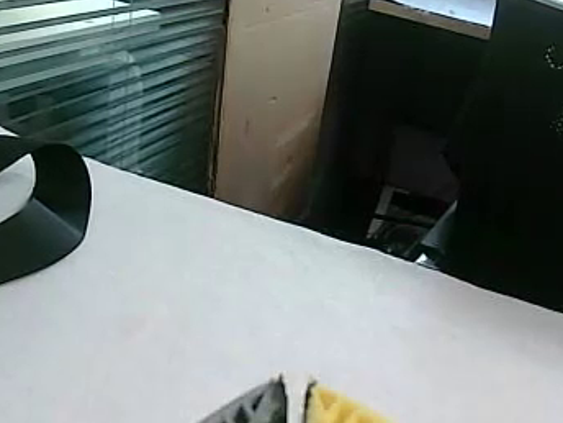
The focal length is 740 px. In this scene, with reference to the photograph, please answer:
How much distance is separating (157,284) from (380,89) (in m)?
1.629

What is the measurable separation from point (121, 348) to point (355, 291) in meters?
0.162

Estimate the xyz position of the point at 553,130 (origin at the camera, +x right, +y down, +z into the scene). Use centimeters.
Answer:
(22.0, -6.6, 58.5)

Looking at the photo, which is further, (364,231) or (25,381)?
(364,231)

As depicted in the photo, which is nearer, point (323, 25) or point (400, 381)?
point (400, 381)

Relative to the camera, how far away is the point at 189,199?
1.914 feet

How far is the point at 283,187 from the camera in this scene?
165.2 cm

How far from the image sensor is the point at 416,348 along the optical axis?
17.48 inches

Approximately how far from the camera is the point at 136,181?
1.960 feet

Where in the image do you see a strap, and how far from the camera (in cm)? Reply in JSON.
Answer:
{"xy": [63, 204], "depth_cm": 53.6}

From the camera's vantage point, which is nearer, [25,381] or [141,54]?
[25,381]

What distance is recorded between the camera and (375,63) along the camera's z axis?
198.7cm

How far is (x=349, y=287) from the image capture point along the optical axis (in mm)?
496

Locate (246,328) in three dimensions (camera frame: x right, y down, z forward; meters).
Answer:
(-0.021, 0.069, 0.438)

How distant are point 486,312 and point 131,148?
0.766 m

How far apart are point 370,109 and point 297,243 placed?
5.077 feet

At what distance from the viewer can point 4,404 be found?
35.8cm

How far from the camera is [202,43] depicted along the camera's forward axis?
1.216m
